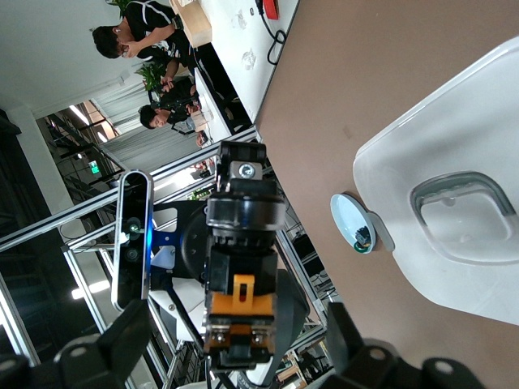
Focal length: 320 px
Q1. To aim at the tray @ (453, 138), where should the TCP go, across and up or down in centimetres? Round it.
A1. 18 cm right, then 10 cm up

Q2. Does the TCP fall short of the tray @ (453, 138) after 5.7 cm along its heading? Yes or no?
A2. yes

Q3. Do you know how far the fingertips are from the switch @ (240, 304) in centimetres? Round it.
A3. 4 cm

